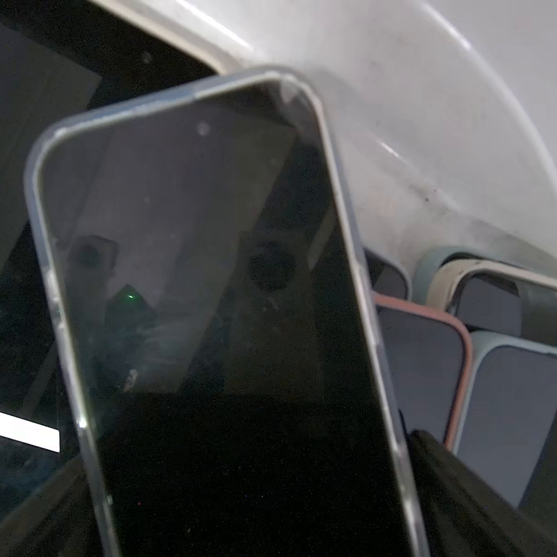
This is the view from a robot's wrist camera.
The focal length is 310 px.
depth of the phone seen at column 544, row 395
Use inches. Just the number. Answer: 4.9
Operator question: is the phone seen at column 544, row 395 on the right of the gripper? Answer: yes
